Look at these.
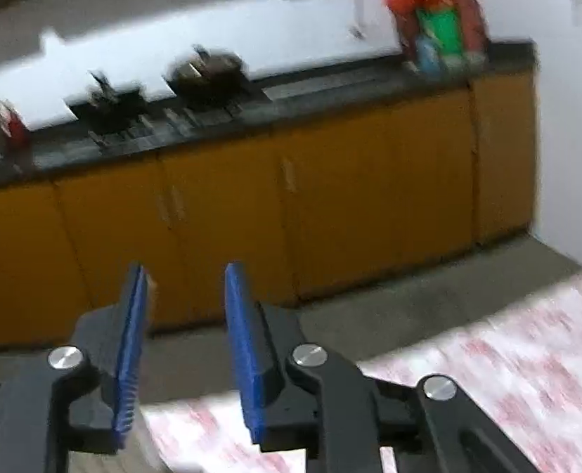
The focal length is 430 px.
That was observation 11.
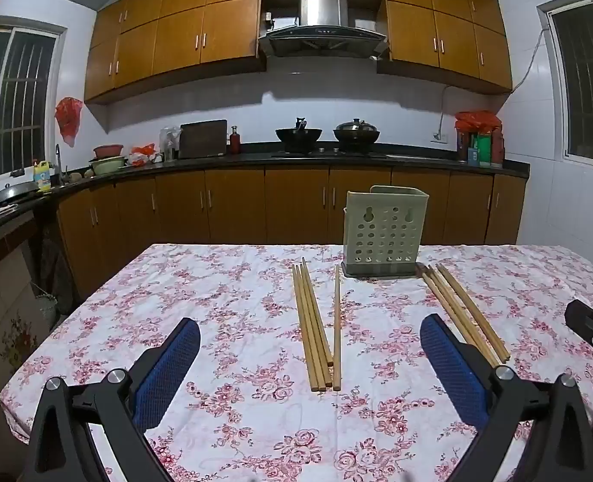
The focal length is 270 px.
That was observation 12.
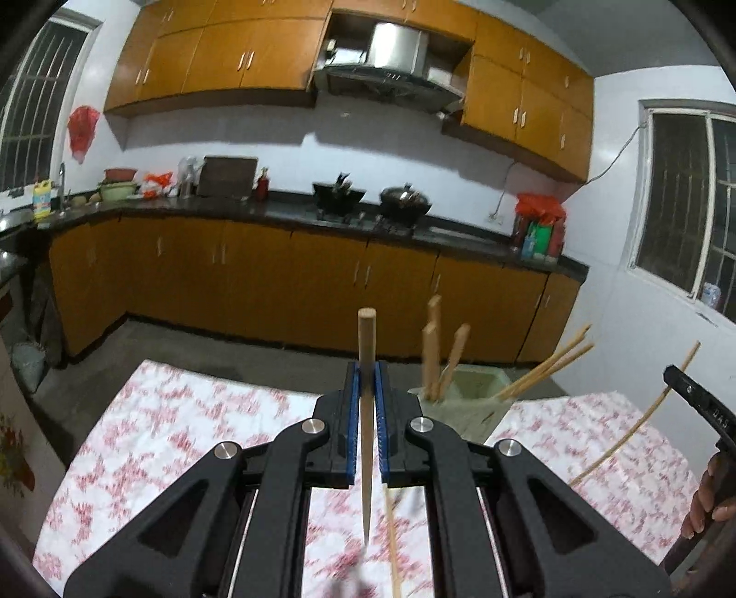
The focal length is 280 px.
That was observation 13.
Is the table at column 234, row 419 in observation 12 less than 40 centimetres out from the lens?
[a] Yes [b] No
[a]

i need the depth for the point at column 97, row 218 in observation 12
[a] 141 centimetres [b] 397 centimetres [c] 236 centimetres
[a]

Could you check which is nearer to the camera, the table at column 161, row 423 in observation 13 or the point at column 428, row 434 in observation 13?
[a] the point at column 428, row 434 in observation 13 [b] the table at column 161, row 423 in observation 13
[a]

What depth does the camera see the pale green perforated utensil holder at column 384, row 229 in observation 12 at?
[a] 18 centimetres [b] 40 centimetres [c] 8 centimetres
[b]

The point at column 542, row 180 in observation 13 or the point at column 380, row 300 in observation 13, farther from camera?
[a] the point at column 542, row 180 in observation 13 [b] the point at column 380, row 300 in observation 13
[a]

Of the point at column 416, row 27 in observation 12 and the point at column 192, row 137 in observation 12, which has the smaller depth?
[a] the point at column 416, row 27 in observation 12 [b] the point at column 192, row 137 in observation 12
[a]

